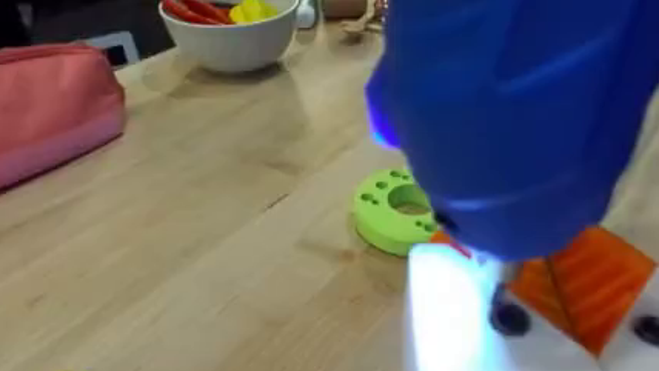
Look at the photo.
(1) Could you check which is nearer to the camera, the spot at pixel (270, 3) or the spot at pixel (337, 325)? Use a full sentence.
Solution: Between the spot at pixel (270, 3) and the spot at pixel (337, 325), the lens is nearest to the spot at pixel (337, 325).
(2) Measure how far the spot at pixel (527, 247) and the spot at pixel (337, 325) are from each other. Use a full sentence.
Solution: The Euclidean distance from the spot at pixel (527, 247) to the spot at pixel (337, 325) measures 10.1 in.
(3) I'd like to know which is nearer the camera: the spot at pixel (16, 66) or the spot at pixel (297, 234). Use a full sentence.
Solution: When the spot at pixel (16, 66) and the spot at pixel (297, 234) are compared by distance to the camera, the closer is the spot at pixel (297, 234).
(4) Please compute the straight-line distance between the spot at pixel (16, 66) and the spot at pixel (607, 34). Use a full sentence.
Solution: From the spot at pixel (16, 66) to the spot at pixel (607, 34) it is 20.7 in.
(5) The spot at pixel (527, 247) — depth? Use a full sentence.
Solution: The spot at pixel (527, 247) appears at a camera distance of 4.6 in.
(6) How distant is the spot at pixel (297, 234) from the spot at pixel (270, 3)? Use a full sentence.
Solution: The real-world distance between the spot at pixel (270, 3) and the spot at pixel (297, 234) is approximately 14.1 in.
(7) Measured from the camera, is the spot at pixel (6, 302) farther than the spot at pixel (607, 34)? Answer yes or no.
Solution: Yes.
